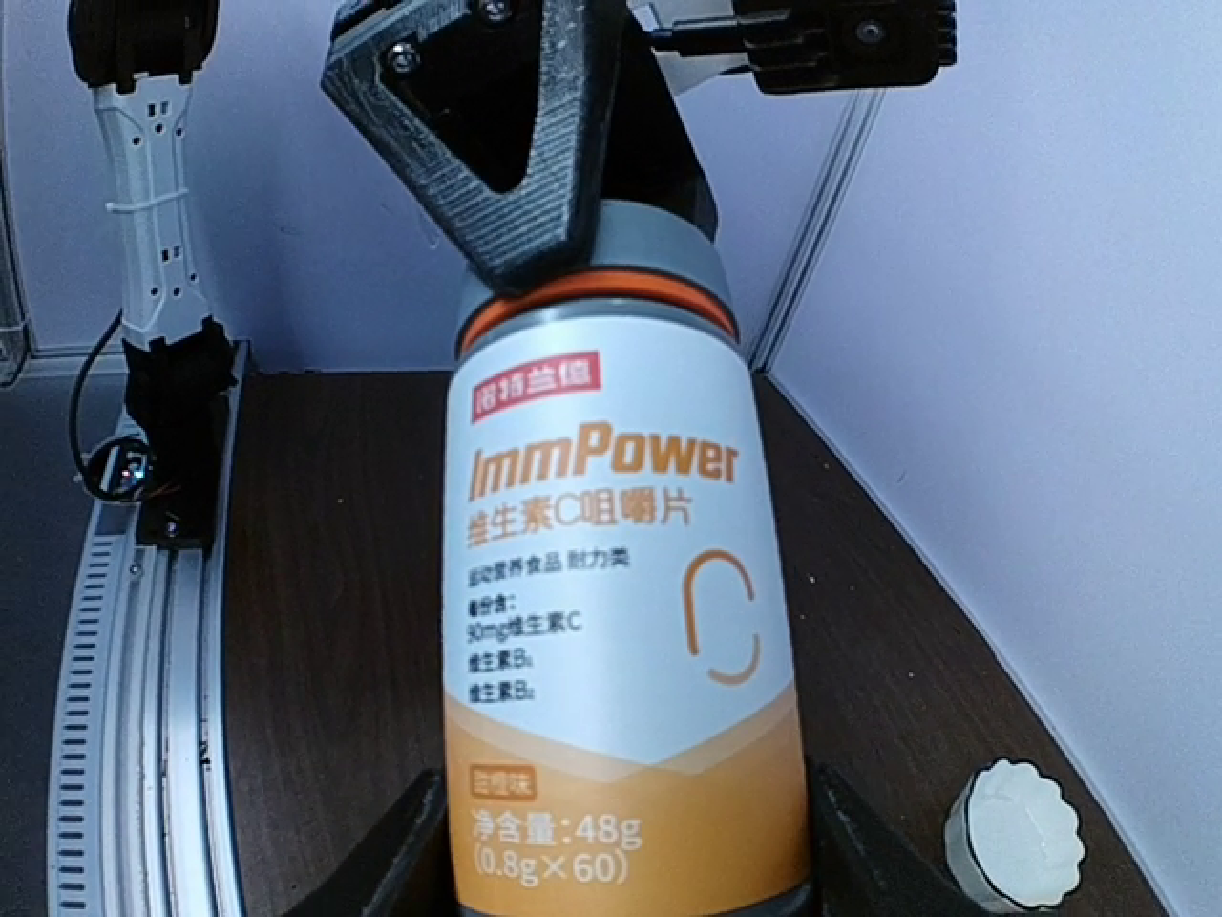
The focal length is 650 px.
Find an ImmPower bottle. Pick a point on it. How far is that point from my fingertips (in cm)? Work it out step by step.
Where the fingertips would meet: at (630, 800), depth ≈ 9.2 cm
ImmPower bottle: at (625, 774), depth ≈ 6.8 cm
Forward = object depth - fingertip depth = 6.8 - 9.2 = -2.4 cm
Right of the fingertips ≈ -0.1 cm
Down from the fingertips ≈ -1.8 cm
Distance = sqrt(forward^2 + right^2 + down^2) = sqrt((-2.4)^2 + (-0.1)^2 + (-1.8)^2) = 3.0 cm
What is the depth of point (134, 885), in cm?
24.2
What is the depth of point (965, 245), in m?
0.650
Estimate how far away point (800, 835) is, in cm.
7.5
